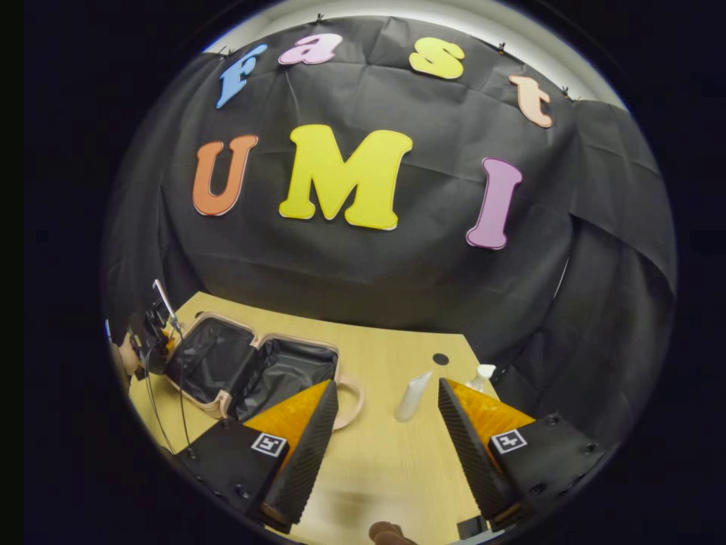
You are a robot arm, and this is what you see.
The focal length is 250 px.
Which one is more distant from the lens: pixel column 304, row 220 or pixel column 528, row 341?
Pixel column 528, row 341
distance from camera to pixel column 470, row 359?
28.2 inches
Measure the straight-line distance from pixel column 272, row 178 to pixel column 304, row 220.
7.5 inches
